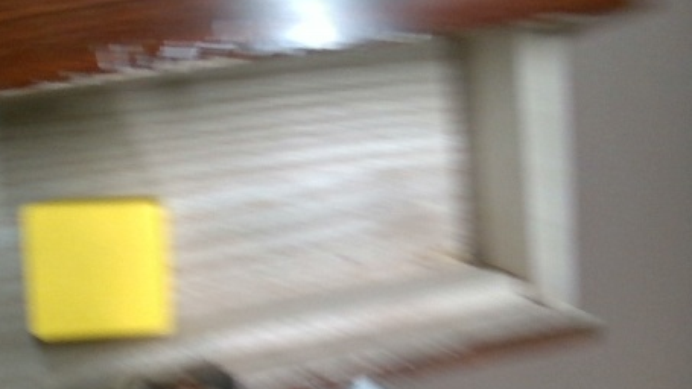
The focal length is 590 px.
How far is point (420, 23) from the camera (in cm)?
17.3
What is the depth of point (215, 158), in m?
0.25
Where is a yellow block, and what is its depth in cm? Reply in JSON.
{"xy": [93, 254], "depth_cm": 20.3}
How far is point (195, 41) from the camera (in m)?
0.16
